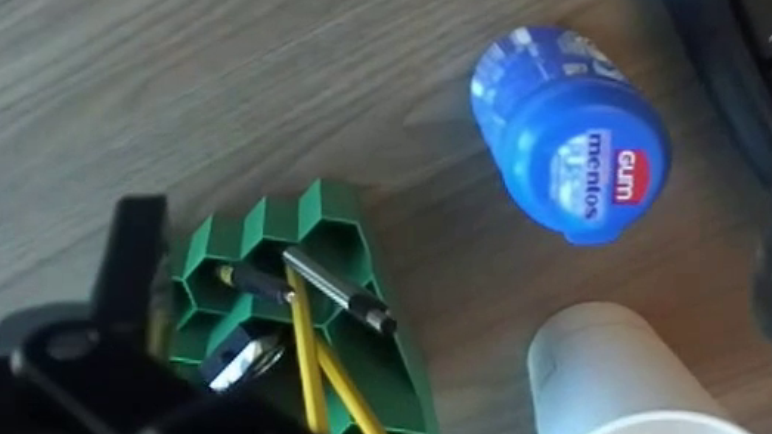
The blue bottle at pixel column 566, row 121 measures 5 centimetres across.
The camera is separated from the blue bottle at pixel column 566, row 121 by 36 centimetres.
